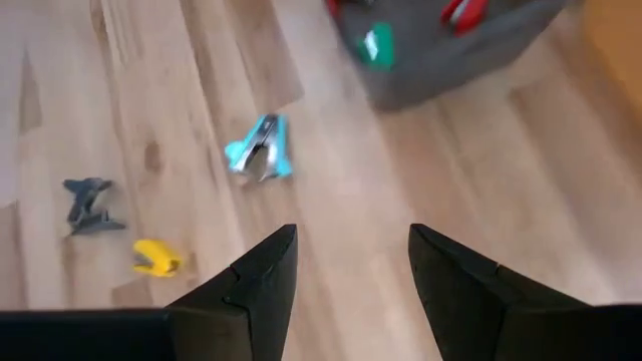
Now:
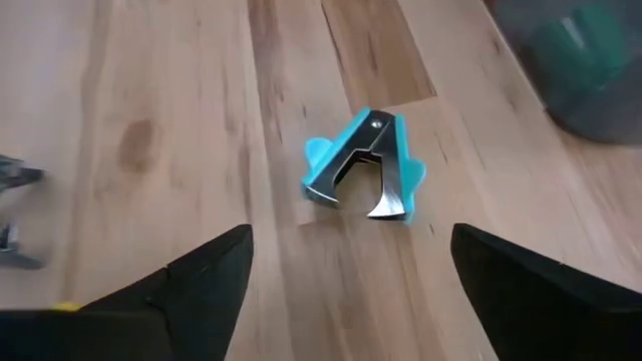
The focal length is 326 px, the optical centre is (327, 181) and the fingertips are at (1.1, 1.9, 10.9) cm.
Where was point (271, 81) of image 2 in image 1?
[214, 105]
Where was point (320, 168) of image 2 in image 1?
[237, 158]
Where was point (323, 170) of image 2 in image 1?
[238, 159]
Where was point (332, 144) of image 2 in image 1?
[242, 144]
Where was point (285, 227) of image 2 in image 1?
[234, 188]
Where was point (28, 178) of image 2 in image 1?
[106, 186]
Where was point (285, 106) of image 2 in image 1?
[223, 120]
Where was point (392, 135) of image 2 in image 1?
[274, 131]
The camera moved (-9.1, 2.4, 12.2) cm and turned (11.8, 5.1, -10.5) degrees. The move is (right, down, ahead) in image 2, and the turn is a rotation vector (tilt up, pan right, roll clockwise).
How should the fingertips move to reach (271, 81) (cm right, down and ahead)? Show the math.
In image 1: (214, 105)
Lens distortion: small
Corrected for the turn = (214, 105) rotated by (-11.8, -5.1, 10.5) degrees = (195, 150)
Disparity in x = 195 - 271 = -76 px
Pixels from centre = 195 - 327 = -132 px
Depth = (focal length × move right - pixels from centre × move ahead) / disparity = (326 × (-9.1) - (-132) × 12.2) / (-76) = (-2966.6 - (-1610.4)) / (-76) = -1356.2 / (-76) = 17.8 cm
Right of the camera = (x - centre x) × depth / focal length = (271 - 327) × 17.8 / 326 = -3.1 cm
Down from the camera = (y - centre y) × depth / focal length = (81 - 181) × 17.8 / 326 = -5.5 cm
From the fingertips = (right, down, depth) - fingertips = (-3.1, -5.5, 17.8) - (1.1, 1.9, 10.9) = (-4.2, -7.4, 6.9) cm
Is that point where the fingertips would close? no
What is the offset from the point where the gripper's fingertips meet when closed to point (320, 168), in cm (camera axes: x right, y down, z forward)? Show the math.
In image 1: (237, 158)
Lens distortion: small
Corrected for the turn = (237, 158) rotated by (-11.8, -5.1, 10.5) degrees = (205, 206)
Disparity in x = 205 - 320 = -115 px
Pixels from centre = 205 - 327 = -122 px
Depth = (focal length × move right - pixels from centre × move ahead) / disparity = (326 × (-9.1) - (-122) × 12.2) / (-115) = (-2966.6 - (-1488.4)) / (-115) = -1478.2 / (-115) = 12.9 cm
Right of the camera = (x - centre x) × depth / focal length = (320 - 327) × 12.9 / 326 = -0.3 cm
Down from the camera = (y - centre y) × depth / focal length = (168 - 181) × 12.9 / 326 = -0.5 cm
From the fingertips = (right, down, depth) - fingertips = (-0.3, -0.5, 12.9) - (1.1, 1.9, 10.9) = (-1.4, -2.4, 2.0) cm
Is that point where the fingertips would close? no
